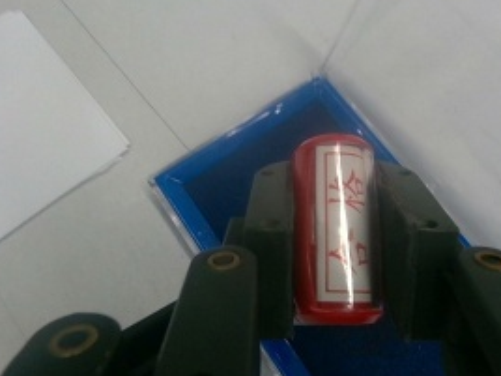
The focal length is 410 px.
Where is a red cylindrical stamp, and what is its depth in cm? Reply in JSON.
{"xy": [337, 272], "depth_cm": 8.3}
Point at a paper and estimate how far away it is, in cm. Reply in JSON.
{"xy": [10, 133], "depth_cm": 17.8}
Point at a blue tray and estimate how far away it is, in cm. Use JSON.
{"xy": [339, 361], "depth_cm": 13.7}
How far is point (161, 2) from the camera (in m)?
0.21
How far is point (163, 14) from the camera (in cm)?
20.6
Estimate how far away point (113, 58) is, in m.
0.20
